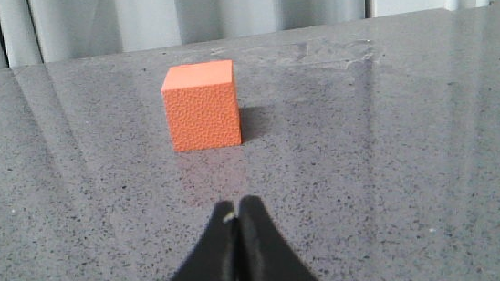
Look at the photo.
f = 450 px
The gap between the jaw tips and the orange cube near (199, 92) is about 0.247 metres.
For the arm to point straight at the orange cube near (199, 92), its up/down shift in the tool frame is 0.041 metres down.
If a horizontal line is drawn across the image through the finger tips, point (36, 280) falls below it.
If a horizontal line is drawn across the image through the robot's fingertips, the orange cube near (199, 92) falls above it.
